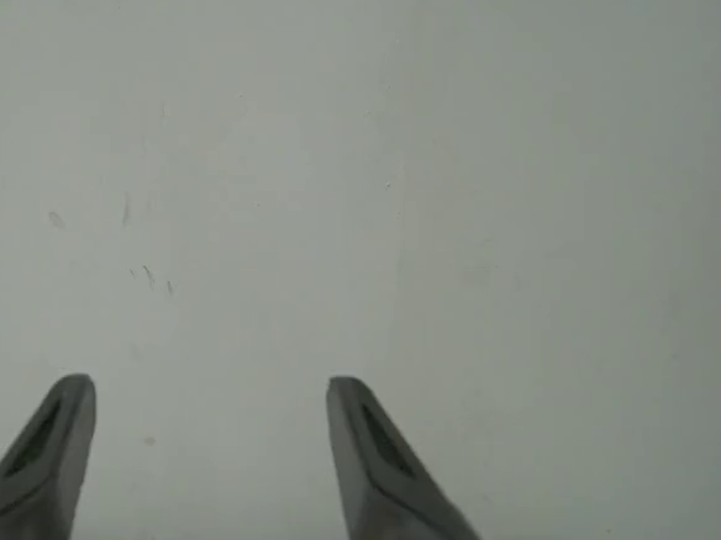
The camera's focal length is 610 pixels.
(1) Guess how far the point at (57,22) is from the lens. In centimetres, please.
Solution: 44.5 centimetres.
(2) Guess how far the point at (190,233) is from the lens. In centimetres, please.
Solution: 48.9 centimetres.
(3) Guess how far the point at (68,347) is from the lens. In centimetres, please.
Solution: 49.1 centimetres.
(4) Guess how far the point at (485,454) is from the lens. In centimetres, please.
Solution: 55.7 centimetres.
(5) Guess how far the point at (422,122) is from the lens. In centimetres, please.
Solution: 49.9 centimetres.
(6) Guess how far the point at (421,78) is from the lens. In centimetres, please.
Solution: 49.2 centimetres.
